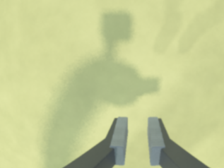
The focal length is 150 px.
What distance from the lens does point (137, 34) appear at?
17.4 cm

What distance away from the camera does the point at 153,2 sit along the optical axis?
16.1 cm

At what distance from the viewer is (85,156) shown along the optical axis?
0.075 metres

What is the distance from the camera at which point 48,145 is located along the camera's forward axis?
9.39 inches

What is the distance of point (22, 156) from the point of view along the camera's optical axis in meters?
0.262

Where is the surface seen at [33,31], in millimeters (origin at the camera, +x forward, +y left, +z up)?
(190, 115, 72)

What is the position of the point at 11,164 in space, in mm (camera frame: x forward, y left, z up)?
(280, 252, -194)

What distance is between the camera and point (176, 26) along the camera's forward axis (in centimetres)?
16.4

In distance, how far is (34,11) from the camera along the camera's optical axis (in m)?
0.182

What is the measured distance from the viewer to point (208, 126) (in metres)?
0.193

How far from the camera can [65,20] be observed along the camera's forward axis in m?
0.180
